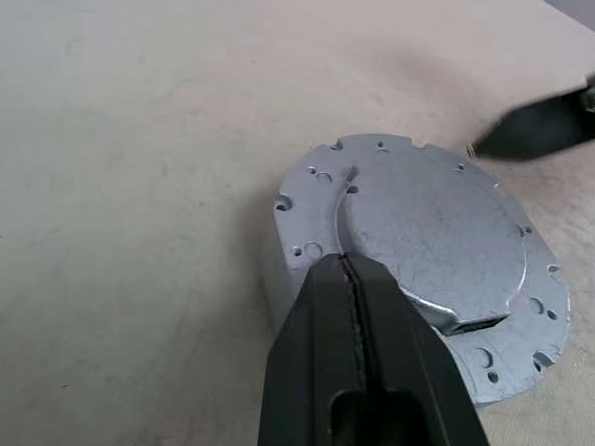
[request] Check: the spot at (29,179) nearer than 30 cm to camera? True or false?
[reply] True
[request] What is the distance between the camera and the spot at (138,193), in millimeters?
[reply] 142 mm
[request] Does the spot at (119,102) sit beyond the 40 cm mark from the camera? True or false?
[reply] False
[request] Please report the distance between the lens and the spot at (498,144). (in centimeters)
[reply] 16.8 cm
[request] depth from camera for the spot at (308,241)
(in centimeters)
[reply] 11.0 cm
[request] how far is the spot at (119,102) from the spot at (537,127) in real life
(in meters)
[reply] 0.176 m
